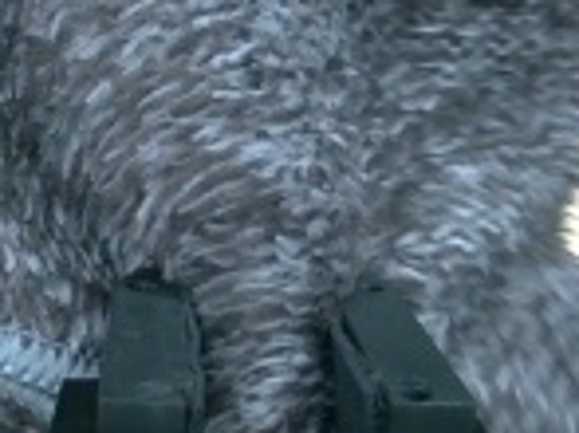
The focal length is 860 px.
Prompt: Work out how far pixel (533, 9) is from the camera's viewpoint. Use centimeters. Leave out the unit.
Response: 11.3

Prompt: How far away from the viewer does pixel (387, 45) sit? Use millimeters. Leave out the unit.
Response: 114

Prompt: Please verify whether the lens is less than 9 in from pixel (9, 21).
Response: yes

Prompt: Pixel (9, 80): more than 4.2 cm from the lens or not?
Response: yes

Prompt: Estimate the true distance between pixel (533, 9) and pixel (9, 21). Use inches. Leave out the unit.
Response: 2.5

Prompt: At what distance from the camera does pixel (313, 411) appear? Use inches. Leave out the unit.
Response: 3.5

